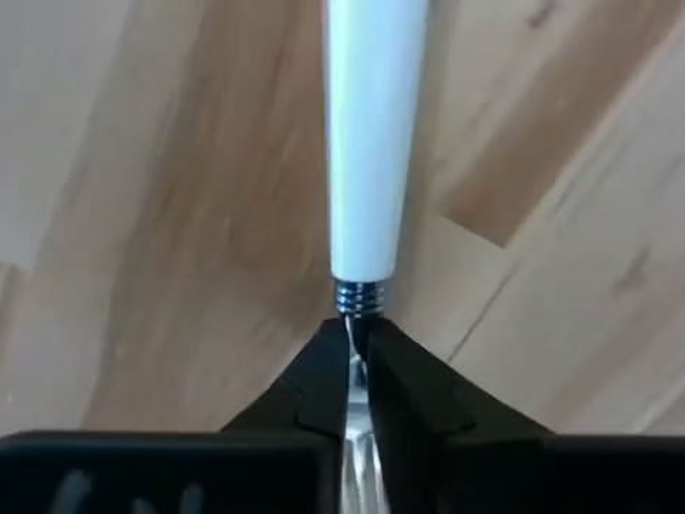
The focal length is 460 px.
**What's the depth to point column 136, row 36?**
~69mm

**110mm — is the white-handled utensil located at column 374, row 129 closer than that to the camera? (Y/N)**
Y

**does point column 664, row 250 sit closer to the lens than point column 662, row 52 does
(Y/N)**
N

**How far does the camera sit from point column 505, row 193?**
~94mm

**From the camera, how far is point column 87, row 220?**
~79mm

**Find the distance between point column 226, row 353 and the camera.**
~98mm

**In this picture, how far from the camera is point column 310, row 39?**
~74mm

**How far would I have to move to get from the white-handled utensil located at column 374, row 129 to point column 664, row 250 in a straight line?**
~78mm

